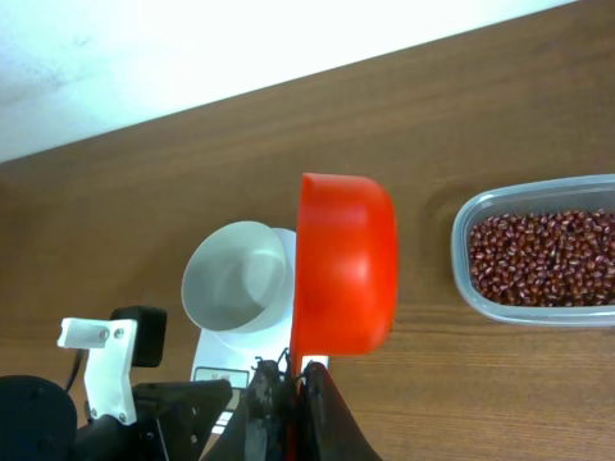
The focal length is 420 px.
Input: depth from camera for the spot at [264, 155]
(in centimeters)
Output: Depth: 60.7 centimeters.
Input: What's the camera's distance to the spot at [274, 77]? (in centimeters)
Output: Somewhere near 67.0 centimeters.
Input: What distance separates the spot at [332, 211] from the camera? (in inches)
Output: It's about 3.9 inches away.
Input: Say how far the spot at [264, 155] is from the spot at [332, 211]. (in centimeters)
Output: About 52.4 centimeters.
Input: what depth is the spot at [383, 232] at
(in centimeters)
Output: It's roughly 9.8 centimeters from the lens.
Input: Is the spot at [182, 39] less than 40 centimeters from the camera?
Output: no
